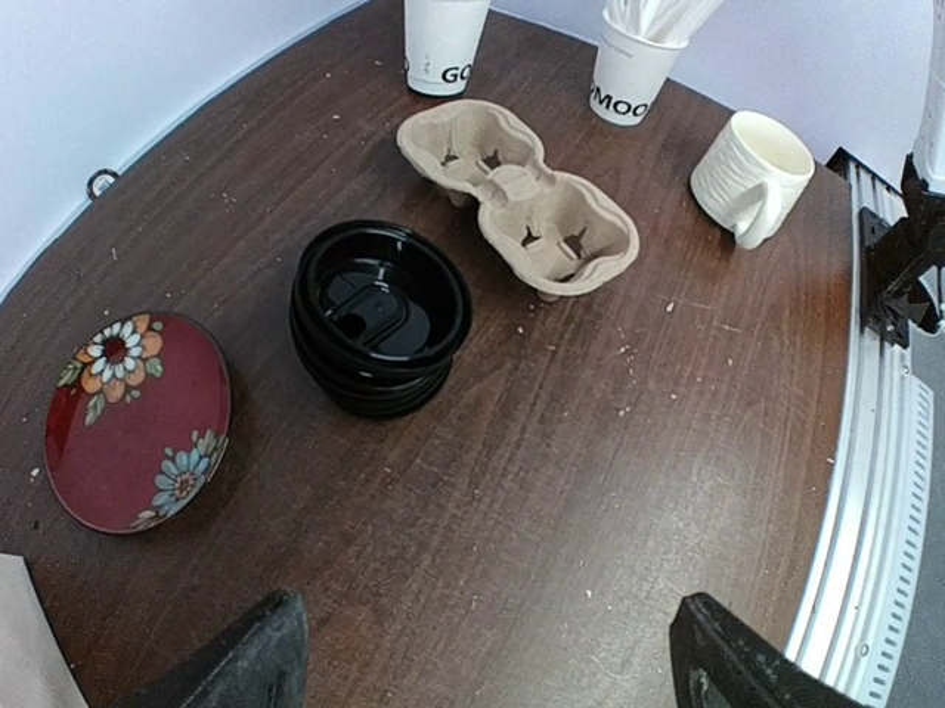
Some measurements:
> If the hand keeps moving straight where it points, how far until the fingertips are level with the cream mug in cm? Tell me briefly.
Estimated 33.7 cm.
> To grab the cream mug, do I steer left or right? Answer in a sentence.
I'd say right.
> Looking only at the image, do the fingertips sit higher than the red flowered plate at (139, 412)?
No.
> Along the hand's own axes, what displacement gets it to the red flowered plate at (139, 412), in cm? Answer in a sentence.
Move 23.9 cm to the left, 5.6 cm down and 17.9 cm forward.
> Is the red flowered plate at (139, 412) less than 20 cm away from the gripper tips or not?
No
